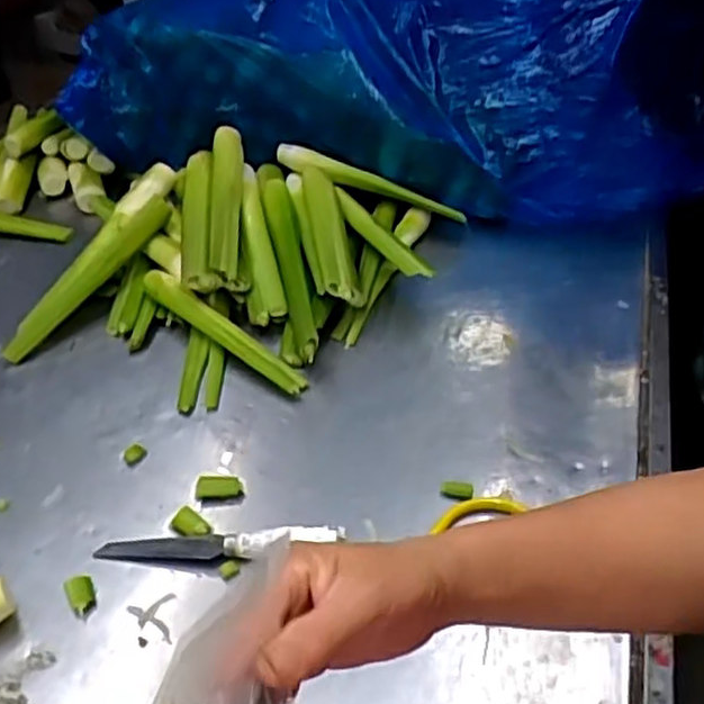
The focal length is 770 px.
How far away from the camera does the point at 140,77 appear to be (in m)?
1.038

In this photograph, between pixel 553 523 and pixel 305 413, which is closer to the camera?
pixel 553 523

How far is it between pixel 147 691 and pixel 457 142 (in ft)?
2.289

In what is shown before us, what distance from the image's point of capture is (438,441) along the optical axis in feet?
2.479

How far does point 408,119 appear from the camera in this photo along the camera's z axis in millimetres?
953

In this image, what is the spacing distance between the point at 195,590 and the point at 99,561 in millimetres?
93

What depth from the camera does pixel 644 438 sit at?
707 mm

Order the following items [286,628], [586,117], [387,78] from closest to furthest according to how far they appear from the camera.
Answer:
[286,628]
[586,117]
[387,78]

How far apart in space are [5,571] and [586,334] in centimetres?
61.8

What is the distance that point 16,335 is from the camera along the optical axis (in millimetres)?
873

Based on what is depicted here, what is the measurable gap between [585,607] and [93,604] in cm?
40.9

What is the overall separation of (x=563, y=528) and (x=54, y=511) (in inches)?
19.59

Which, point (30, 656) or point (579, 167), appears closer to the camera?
point (30, 656)

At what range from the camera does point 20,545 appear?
681mm

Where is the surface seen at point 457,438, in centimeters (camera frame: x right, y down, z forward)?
(10.4, 8.5, 75.8)

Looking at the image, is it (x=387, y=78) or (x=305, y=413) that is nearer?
(x=305, y=413)

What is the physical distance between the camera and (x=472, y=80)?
956 millimetres

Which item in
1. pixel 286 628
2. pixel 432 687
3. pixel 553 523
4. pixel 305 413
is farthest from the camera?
pixel 305 413

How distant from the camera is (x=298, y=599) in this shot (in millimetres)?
359

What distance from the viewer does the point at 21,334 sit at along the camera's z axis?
0.875 m

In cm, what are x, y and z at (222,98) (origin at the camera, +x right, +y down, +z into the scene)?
(-17.4, -34.1, 103.0)

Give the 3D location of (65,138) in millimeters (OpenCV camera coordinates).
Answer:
(-417, -311, 1129)

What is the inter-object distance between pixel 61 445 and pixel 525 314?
1.703ft
